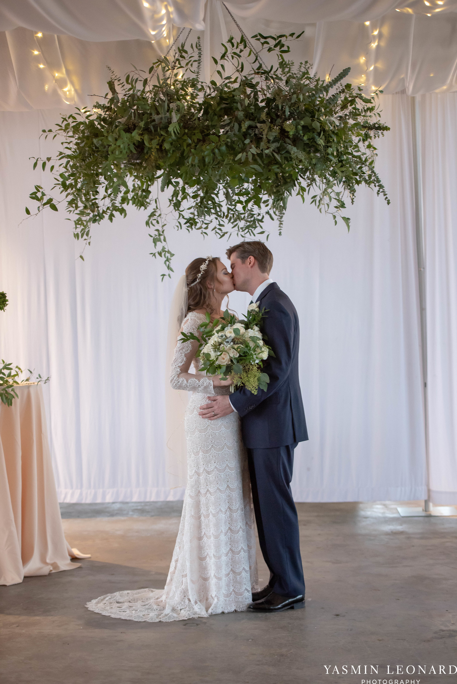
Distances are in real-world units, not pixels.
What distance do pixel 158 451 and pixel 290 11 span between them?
3.56m

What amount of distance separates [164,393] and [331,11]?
321 centimetres

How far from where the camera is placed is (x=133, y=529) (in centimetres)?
479

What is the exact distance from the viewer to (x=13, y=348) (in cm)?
525

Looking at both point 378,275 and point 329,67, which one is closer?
point 329,67

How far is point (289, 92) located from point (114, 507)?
160 inches

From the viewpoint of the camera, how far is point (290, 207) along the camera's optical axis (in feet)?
16.6

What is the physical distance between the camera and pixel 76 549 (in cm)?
435

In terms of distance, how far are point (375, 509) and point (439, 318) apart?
172 centimetres

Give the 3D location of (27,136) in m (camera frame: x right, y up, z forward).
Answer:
(-1.76, 1.80, 5.16)

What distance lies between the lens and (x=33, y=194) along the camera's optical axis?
8.79 ft

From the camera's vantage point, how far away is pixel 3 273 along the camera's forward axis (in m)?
5.23

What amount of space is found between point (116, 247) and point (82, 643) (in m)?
3.29

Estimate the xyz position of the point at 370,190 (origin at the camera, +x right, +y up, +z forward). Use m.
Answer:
(1.22, 1.29, 5.04)

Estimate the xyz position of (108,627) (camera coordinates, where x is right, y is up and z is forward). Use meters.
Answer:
(-0.62, -1.46, 3.01)

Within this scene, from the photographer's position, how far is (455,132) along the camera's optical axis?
4.85m

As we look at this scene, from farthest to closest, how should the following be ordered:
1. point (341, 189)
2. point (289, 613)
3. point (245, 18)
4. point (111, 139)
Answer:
point (341, 189) > point (245, 18) > point (289, 613) > point (111, 139)

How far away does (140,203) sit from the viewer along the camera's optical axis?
9.93 feet

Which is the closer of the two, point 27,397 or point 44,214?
point 27,397

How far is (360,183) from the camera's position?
2828 millimetres

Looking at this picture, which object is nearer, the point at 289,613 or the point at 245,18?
the point at 289,613

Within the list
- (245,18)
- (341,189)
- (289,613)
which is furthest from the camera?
(341,189)

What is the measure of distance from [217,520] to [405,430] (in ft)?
8.10
